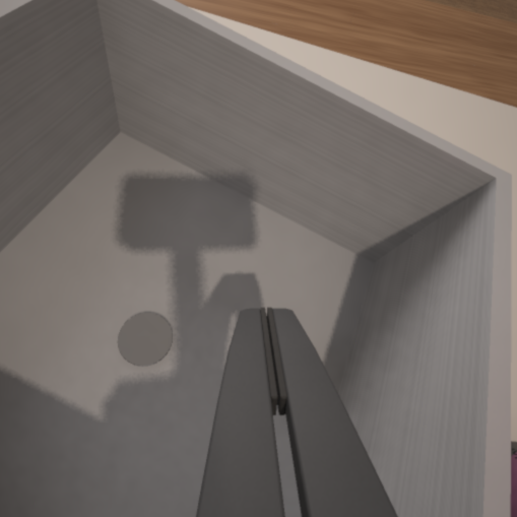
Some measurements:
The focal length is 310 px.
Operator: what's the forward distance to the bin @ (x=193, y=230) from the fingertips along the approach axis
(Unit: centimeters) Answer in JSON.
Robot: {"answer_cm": 8.5}
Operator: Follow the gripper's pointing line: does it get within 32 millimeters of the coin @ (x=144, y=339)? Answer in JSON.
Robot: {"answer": false}
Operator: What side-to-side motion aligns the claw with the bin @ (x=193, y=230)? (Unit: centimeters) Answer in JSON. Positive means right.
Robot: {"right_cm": -3.4}
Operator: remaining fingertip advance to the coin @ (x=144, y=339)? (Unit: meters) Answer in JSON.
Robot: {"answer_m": 0.030}
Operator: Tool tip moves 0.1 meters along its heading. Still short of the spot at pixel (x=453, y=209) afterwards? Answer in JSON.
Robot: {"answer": false}
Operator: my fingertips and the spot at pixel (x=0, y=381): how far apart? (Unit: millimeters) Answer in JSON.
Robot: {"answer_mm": 118}
